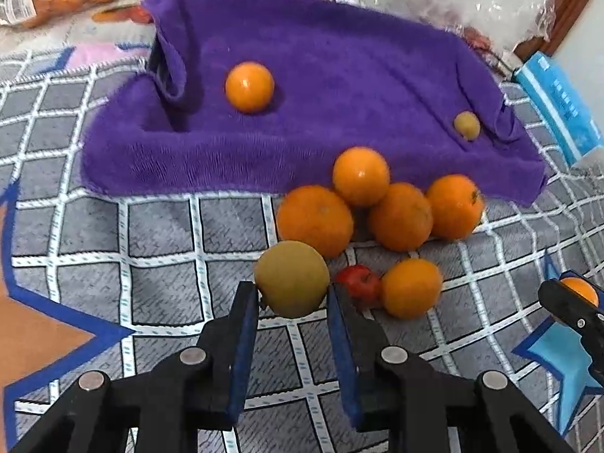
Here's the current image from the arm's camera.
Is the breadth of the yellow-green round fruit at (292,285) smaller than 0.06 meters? Yes.
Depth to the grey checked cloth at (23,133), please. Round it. 18 centimeters.
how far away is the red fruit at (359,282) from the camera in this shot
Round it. 17 centimeters.
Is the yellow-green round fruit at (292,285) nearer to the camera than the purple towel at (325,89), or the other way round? The yellow-green round fruit.
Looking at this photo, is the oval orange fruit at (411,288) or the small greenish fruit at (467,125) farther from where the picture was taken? The small greenish fruit.
